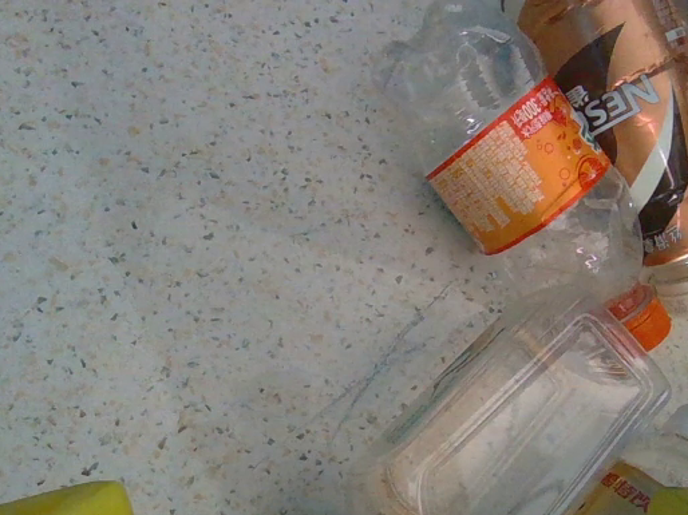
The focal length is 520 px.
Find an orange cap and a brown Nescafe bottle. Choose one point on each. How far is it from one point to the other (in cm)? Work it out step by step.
Orange cap: pixel (640, 311), depth ≈ 20.7 cm
Brown Nescafe bottle: pixel (616, 54), depth ≈ 19.4 cm
Difference in the image plane ≈ 9.8 cm
Depth difference = 20.7 - 19.4 = 1.3 cm
Distance = √(difference in the image plane² + depth difference²) = √(9.8² + 1.3²) = 9.9 cm
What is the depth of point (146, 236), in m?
0.204
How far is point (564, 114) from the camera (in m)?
0.184
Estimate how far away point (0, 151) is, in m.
0.197
